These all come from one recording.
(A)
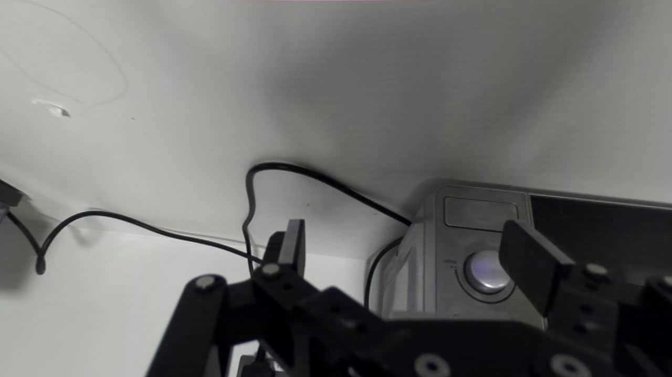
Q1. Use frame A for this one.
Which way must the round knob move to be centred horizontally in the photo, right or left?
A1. left

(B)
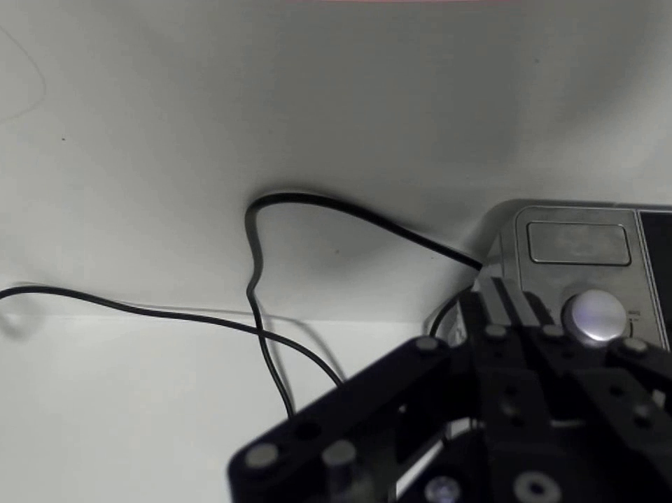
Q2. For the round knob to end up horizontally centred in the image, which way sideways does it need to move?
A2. left

